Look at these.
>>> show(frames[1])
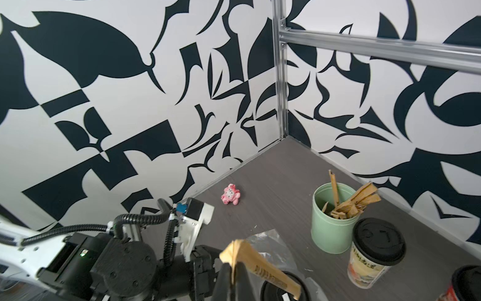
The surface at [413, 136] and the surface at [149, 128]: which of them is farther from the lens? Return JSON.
{"value": "surface at [149, 128]"}

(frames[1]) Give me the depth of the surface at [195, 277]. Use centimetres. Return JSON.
{"value_cm": 30.4}

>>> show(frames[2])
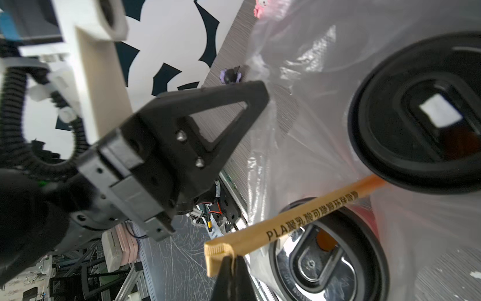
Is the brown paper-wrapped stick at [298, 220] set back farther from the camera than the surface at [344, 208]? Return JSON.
{"value": false}

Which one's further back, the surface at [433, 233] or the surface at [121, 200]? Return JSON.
{"value": "surface at [433, 233]"}

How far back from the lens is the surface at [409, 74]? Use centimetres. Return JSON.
{"value_cm": 11.3}

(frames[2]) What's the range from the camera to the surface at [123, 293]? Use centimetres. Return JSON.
{"value_cm": 74.0}

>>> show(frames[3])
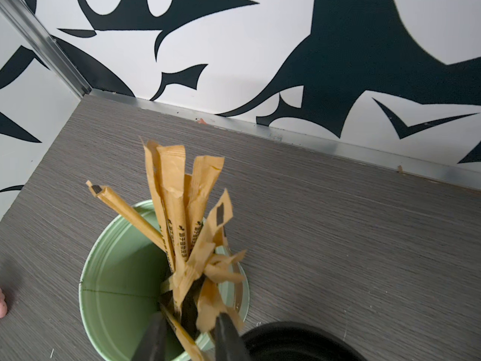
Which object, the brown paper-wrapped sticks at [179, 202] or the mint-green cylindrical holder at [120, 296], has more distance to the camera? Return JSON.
{"value": "mint-green cylindrical holder"}

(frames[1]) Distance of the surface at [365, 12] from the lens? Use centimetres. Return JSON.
{"value_cm": 51.6}

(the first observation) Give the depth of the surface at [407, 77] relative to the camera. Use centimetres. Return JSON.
{"value_cm": 49.9}

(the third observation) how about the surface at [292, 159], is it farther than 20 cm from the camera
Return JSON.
{"value": true}

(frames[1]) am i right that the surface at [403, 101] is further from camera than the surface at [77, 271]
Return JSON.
{"value": true}

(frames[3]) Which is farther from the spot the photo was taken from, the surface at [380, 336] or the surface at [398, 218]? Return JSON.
{"value": "surface at [398, 218]"}

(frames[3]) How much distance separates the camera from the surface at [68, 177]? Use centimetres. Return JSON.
{"value_cm": 40.5}

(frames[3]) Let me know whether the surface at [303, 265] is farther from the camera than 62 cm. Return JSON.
{"value": false}

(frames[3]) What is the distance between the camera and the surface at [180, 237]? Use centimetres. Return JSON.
{"value_cm": 13.7}

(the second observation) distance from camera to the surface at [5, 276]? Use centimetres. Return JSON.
{"value_cm": 10.6}

